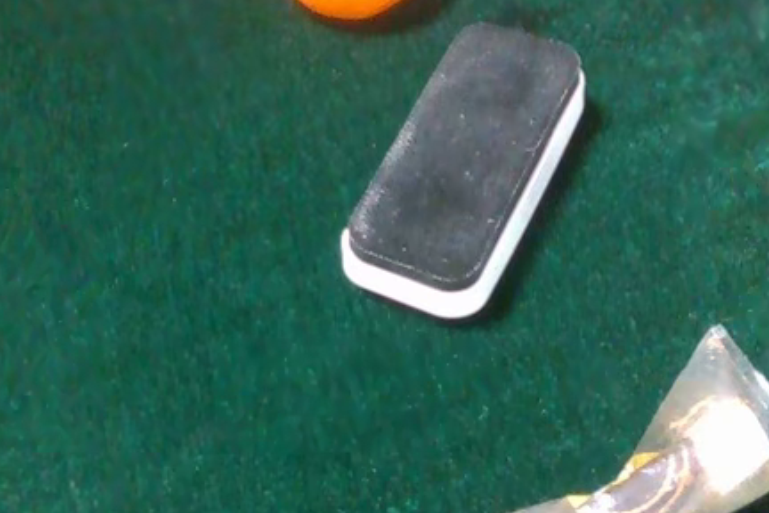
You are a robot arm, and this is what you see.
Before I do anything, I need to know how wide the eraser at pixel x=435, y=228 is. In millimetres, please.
approx. 60 millimetres
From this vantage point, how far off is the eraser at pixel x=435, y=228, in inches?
approx. 15.9 inches
